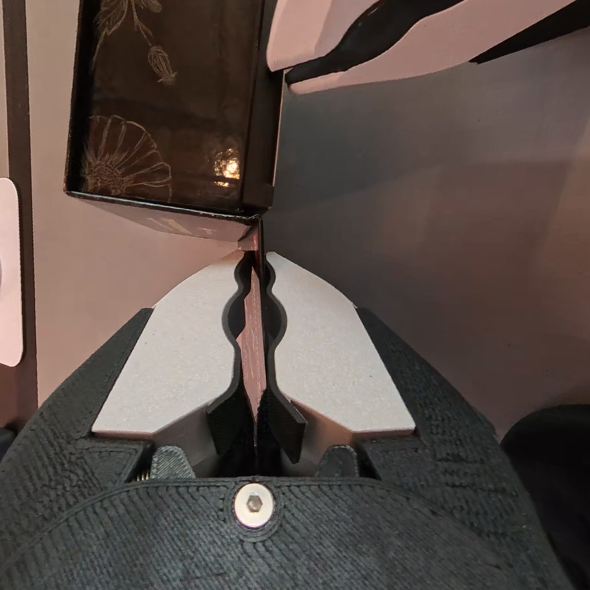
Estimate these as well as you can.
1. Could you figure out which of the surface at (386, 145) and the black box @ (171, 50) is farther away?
the surface at (386, 145)
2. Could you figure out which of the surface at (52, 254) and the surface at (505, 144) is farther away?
the surface at (52, 254)
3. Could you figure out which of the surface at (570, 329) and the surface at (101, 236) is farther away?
the surface at (101, 236)
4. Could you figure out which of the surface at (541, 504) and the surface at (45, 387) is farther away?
the surface at (45, 387)
